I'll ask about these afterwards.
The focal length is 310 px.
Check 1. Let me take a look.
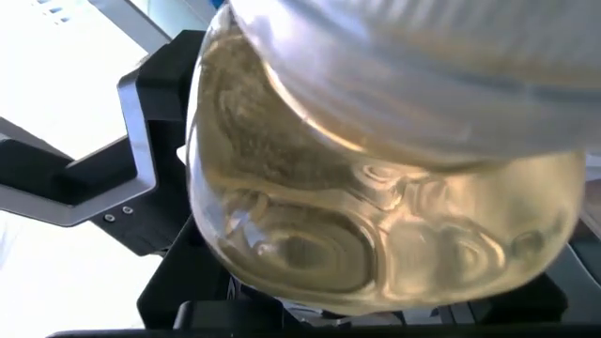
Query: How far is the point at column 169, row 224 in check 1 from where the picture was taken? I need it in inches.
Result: Roughly 9.0 inches from the viewpoint.
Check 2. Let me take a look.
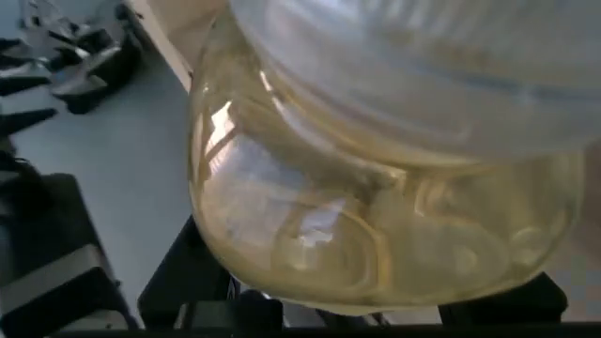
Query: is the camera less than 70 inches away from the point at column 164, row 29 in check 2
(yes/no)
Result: yes
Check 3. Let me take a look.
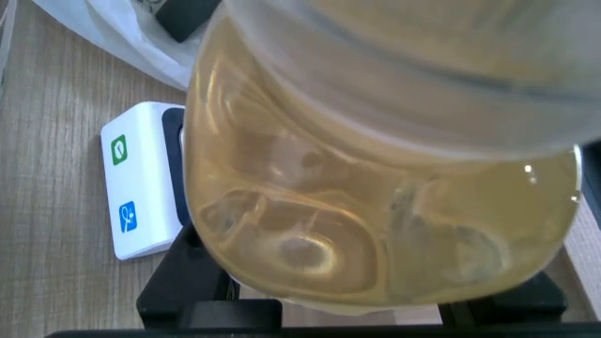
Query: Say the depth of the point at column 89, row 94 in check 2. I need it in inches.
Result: Estimated at 73.2 inches.
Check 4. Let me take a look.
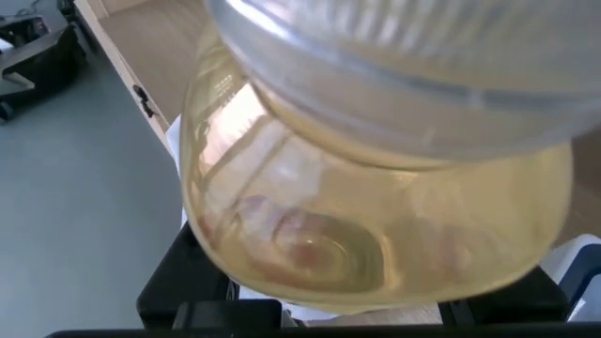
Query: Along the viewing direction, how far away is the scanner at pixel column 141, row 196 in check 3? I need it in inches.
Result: About 7.2 inches.
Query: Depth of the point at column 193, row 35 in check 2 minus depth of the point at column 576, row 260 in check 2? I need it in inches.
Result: by 21.6 inches
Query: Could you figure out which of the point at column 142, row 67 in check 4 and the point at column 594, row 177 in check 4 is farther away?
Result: The point at column 142, row 67 in check 4.
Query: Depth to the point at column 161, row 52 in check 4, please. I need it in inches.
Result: That's 19.2 inches.
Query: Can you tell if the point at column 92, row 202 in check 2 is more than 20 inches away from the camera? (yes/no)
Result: yes
